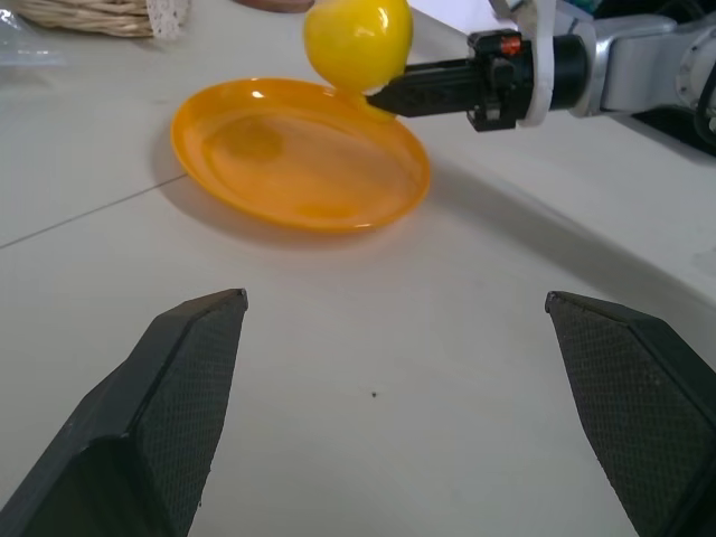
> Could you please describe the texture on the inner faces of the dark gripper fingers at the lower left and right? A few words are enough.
A fine, grid-like texture
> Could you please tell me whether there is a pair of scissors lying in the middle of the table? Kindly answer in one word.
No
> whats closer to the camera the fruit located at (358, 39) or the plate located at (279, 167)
the fruit
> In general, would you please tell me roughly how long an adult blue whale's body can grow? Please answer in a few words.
About 30 metres
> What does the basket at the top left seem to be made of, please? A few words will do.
Woven wicker
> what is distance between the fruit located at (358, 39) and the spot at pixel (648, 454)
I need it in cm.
about 24.4 cm
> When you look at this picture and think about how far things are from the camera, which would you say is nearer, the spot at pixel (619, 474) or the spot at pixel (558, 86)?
the spot at pixel (619, 474)
